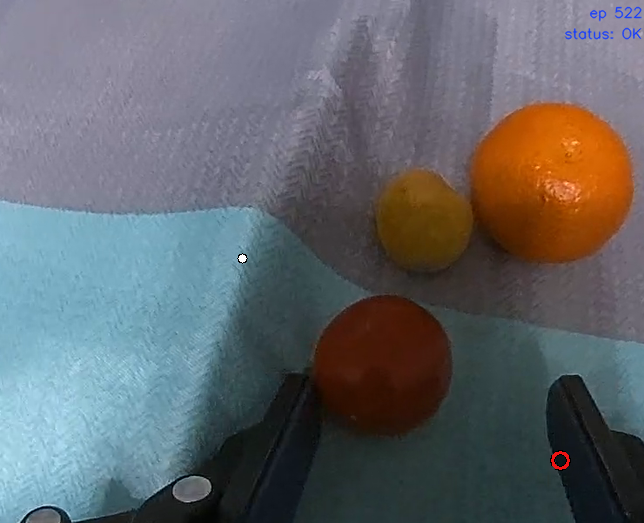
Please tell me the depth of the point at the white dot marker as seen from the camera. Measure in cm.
11.7 centimeters
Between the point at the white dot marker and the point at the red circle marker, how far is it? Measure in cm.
8.1 centimeters
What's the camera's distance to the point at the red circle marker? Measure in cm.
9.9 centimeters
